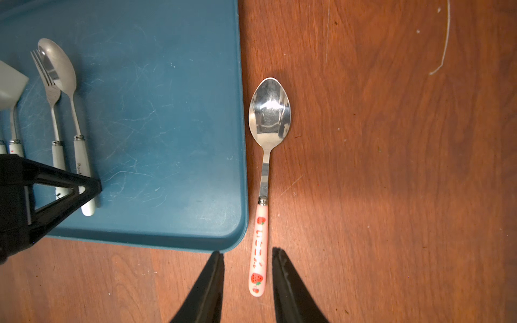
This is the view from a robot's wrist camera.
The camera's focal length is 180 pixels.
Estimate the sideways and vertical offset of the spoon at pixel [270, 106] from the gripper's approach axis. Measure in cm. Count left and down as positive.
(-1.4, -5.9)

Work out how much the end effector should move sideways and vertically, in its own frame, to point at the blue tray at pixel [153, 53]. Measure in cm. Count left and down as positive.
(9.5, -9.5)

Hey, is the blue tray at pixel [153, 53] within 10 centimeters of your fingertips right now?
No

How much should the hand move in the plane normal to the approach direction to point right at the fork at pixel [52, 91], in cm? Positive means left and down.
(22.8, -6.0)

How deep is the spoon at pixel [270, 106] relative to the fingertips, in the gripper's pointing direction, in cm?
8.0

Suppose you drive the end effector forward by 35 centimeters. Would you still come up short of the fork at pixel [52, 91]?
No

